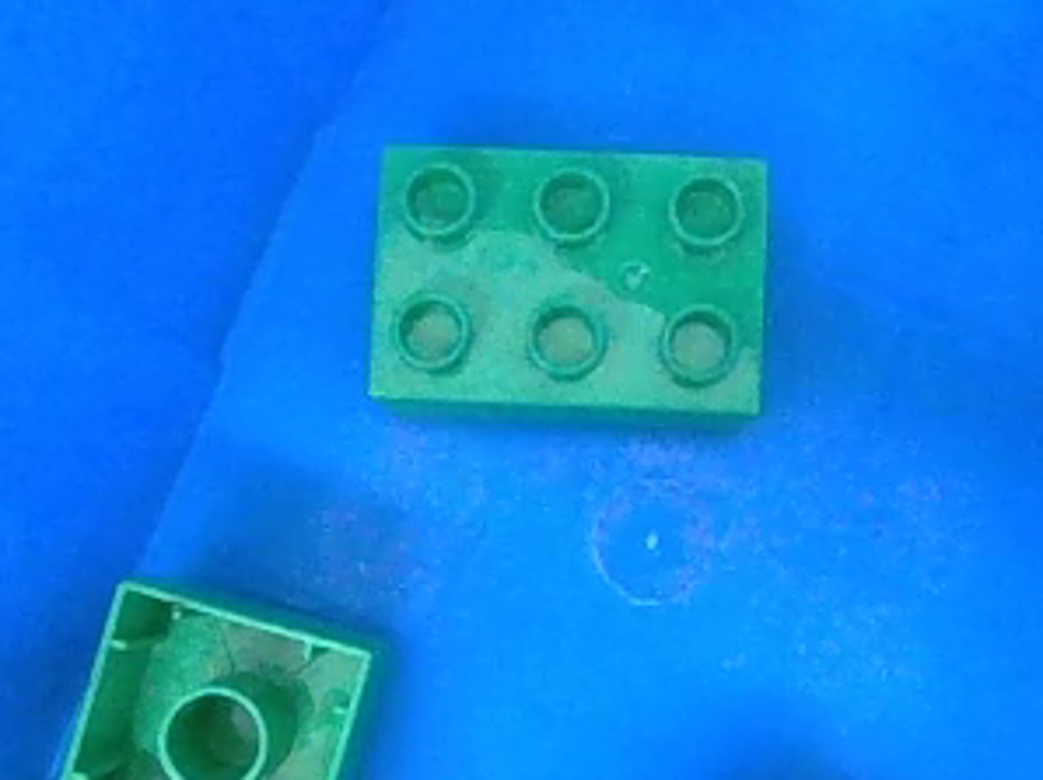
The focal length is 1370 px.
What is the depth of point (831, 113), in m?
0.188
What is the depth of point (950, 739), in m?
0.180
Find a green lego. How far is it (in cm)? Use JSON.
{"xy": [208, 760], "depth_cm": 16.5}
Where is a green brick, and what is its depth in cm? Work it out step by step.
Location: (551, 281)
Opposite edges: (374, 275), (766, 291)
Size in the image = √((766 - 374)² + (291 - 275)²) = 392 px
Real size ≈ 4.8 cm
Depth = focal length × real size / size in the image = 1370 × 4.8 / 392 = 16.8 cm
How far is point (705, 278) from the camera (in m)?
0.167
